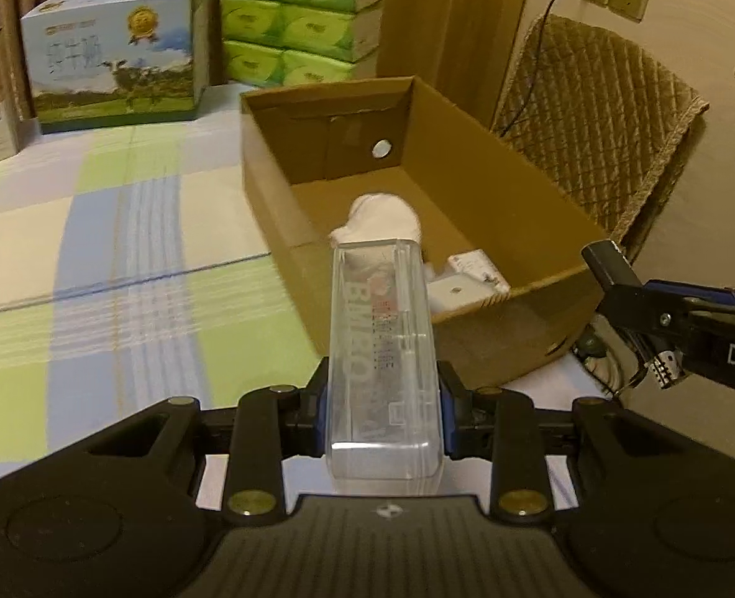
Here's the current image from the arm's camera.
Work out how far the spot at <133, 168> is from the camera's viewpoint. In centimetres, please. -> Roughly 54.4 centimetres
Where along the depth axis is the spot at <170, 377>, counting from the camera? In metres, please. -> Roughly 0.357 metres
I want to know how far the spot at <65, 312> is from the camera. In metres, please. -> Roughly 0.381 metres
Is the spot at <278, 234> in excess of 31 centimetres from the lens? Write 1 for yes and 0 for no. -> 1
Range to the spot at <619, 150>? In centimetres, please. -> Roughly 70.1 centimetres
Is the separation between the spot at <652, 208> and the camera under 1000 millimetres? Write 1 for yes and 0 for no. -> 1
